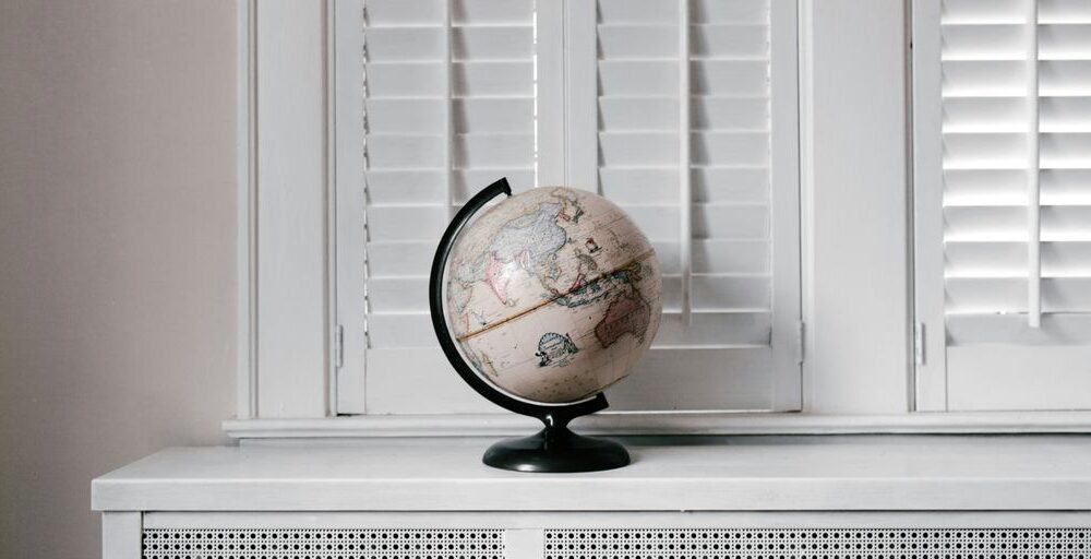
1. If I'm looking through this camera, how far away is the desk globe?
The depth is 1.76 m.
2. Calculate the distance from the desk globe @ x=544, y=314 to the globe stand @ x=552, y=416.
Close to 0.18 m.
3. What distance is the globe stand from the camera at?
1.87 m or so.
